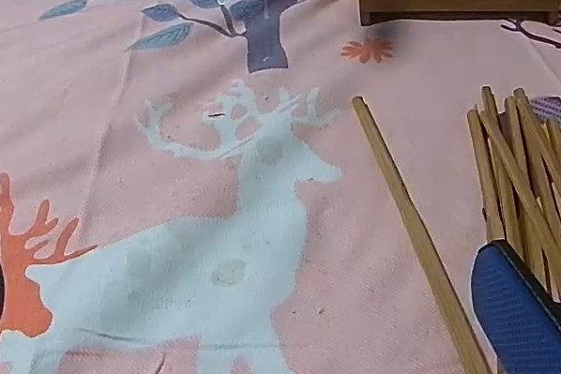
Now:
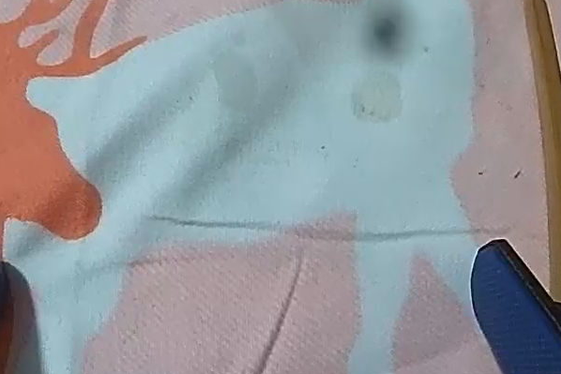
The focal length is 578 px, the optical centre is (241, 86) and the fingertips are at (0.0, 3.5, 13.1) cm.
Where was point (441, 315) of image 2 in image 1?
out of view
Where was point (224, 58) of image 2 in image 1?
[134, 251]
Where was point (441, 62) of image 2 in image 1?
[277, 250]
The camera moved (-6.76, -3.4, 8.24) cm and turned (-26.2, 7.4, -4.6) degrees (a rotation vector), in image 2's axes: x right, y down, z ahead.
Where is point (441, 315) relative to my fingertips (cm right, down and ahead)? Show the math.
Match in image 1: out of view, so can't triangulate
Estimated depth ≈ 10.9 cm
Right of the camera ≈ 4.2 cm
Down from the camera ≈ 4.8 cm
From the fingertips = (right, down, depth) − fingertips = (4.2, 4.8, 10.9) − (0.0, 3.5, 13.1) = (4.2, 1.3, -2.2) cm
Would the fingertips close on that exact spot? maybe
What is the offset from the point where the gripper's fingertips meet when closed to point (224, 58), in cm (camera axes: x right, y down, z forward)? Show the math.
Match in image 1: (134, 251)
Lens distortion: small
Corrected for the turn = (134, 251) rotated by (26.2, -7.4, 4.6) degrees = (54, -30)
Disparity in x = 54 − 224 = -170 px
Pixels from centre = 54 − 241 = -187 px
Depth = (focal length × move right − pixels from centre × move ahead) / disparity = (578 × (-6.76) − (-187) × 8.24) / (-170) = (-3907.28 − (-1540.88)) / (-170) = -2366.4 / (-170) = 13.9 cm
Right of the camera = (x − centre x) × depth / focal length = (224 − 241) × 13.9 / 578 = -0.4 cm
Down from the camera = (y − centre y) × depth / focal length = (58 − 86) × 13.9 / 578 = -0.7 cm
From the fingertips = (right, down, depth) − fingertips = (-0.4, -0.7, 13.9) − (0.0, 3.5, 13.1) = (-0.4, -4.2, 0.8) cm
Would the fingertips close on that exact spot? no
